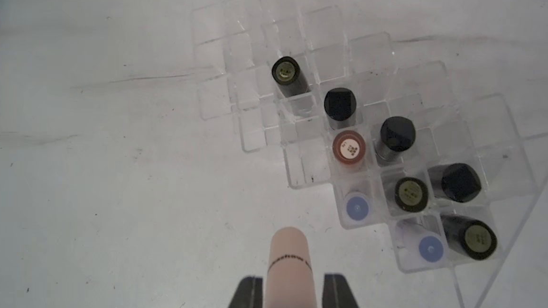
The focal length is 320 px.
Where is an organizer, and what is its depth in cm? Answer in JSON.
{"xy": [253, 30], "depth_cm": 31.0}
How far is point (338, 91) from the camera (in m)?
0.201
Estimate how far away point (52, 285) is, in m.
0.291
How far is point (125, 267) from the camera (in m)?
0.282
